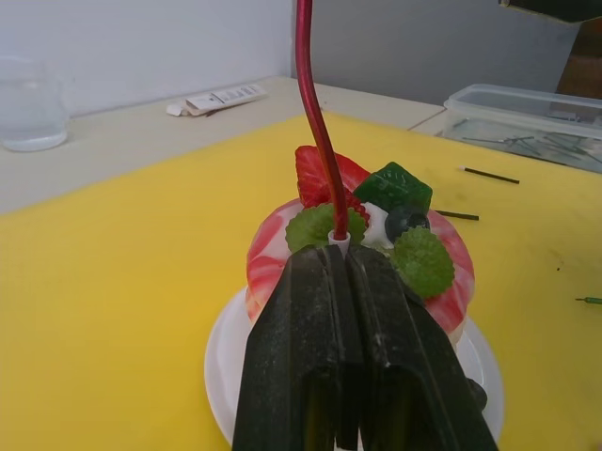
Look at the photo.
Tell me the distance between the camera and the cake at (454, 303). 10.9 cm
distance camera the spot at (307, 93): 9.3 cm
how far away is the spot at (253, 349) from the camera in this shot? 6.3 cm
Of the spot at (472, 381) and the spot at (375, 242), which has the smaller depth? the spot at (375, 242)
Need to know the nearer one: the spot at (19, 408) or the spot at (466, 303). the spot at (466, 303)
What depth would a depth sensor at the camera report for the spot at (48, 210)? 29.1 cm
